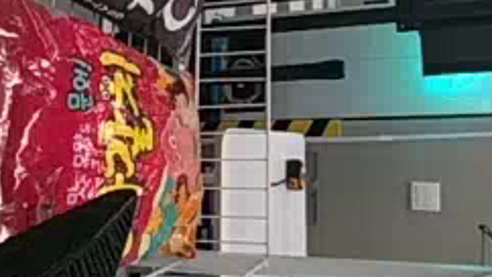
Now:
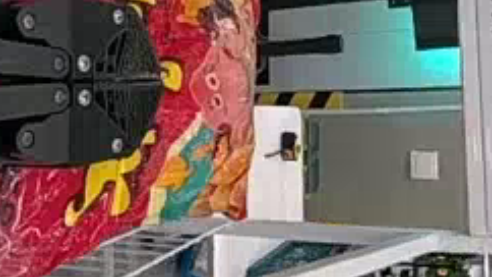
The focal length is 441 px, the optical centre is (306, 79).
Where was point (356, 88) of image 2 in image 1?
[357, 115]
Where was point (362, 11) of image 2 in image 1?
[368, 35]
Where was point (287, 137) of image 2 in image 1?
[292, 165]
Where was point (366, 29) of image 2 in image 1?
[370, 55]
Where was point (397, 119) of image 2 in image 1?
[398, 148]
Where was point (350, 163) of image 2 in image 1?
[349, 194]
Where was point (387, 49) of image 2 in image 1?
[387, 76]
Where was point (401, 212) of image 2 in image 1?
[403, 246]
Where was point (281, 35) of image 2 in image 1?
[278, 61]
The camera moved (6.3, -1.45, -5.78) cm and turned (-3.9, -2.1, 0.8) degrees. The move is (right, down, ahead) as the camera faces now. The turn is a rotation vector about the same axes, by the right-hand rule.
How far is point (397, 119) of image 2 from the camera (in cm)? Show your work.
Match in image 1: (398, 148)
Lens distortion: small
Corrected for the turn = (398, 148) rotated by (3.9, 2.1, -0.8) degrees = (415, 117)
Disparity in x = 415 - 397 = 18 px
Pixels from centre = 415 - 306 = 109 px
Depth = (focal length · move right - pixels from centre · move ahead) / disparity = (441 · 6.3 - 109 · (-5.78)) / 18 = (2778.3 - (-630.02)) / 18 = 3408.32 / 18 = 189.4 cm
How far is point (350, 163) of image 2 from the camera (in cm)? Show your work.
Match in image 1: (349, 194)
Lens distortion: small
Corrected for the turn = (349, 194) rotated by (3.9, 2.1, -0.8) degrees = (366, 162)
Disparity in x = 366 - 350 = 16 px
Pixels from centre = 366 - 306 = 60 px
Depth = (focal length · move right - pixels from centre · move ahead) / disparity = (441 · 6.3 - 60 · (-5.78)) / 16 = (2778.3 - (-346.8)) / 16 = 3125.1 / 16 = 195.3 cm
